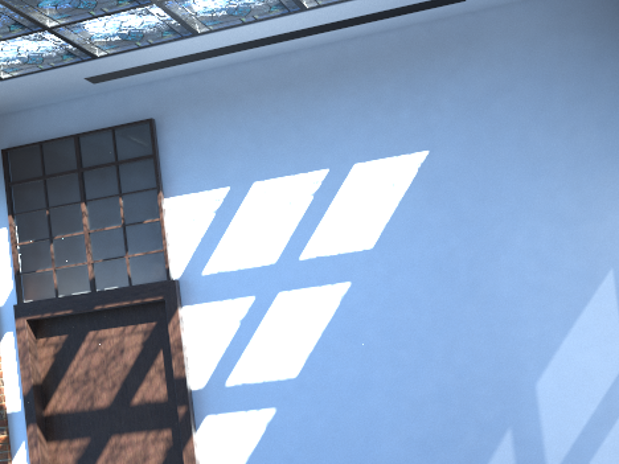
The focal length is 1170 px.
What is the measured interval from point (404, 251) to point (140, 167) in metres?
2.15

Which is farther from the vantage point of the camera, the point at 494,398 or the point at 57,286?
the point at 57,286

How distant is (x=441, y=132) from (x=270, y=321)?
1837 millimetres

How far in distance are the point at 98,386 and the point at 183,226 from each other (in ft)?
4.72

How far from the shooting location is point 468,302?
27.6ft

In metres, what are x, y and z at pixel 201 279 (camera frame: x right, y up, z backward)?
(-0.82, -0.36, -8.92)

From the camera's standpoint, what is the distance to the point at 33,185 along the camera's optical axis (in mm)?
9304

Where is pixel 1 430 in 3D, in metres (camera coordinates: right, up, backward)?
(-2.46, -1.59, -9.14)

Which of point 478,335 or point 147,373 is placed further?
point 147,373

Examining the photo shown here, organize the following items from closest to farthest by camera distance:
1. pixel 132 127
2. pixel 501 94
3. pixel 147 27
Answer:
1. pixel 147 27
2. pixel 501 94
3. pixel 132 127

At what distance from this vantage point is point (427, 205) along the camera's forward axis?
857 cm

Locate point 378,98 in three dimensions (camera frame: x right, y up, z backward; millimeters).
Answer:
(493, 962, -8738)

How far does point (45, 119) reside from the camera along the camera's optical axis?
9392 mm

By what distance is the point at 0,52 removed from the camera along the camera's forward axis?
801 cm

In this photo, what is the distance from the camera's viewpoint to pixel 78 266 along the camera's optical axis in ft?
30.0

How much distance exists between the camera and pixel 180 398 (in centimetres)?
877

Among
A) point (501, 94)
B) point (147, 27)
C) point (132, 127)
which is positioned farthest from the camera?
point (132, 127)

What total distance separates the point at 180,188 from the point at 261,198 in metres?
0.66

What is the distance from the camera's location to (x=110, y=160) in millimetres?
9163

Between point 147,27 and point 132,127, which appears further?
point 132,127

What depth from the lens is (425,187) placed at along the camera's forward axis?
8.58m

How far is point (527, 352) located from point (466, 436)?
2.38 feet

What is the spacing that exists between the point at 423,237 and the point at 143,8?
101 inches
